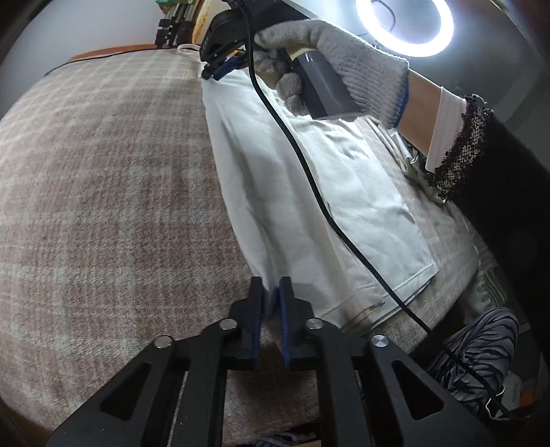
Q: Is the point at (175, 212) less than 0.21 metres from the camera? Return a boolean.
A: true
Q: Is the point at (171, 323) less than 0.14 metres from the camera? Return a boolean.
A: true
Q: Is the point at (389, 349) less than 0.1 metres from the camera? Return a boolean.
A: true
Q: Is the point at (106, 265) less than 0.042 metres from the camera? Return a boolean.
A: false
